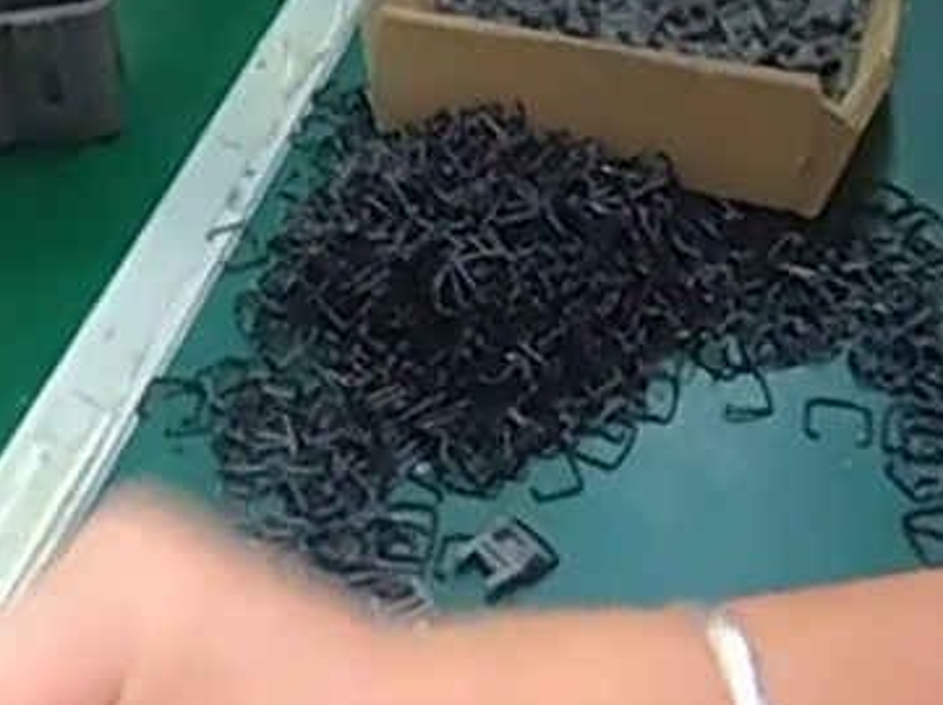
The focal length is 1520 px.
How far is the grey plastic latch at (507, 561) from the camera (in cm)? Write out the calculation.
Edges: (484, 598), (549, 543)
Actual size ≈ 3.0 cm
Size in pixels = √((549 − 484)² + (598 − 543)²) = 85 px
Depth = focal length × actual size ÷ size in pixels = 1520 × 3.0 ÷ 85 = 53.6 cm
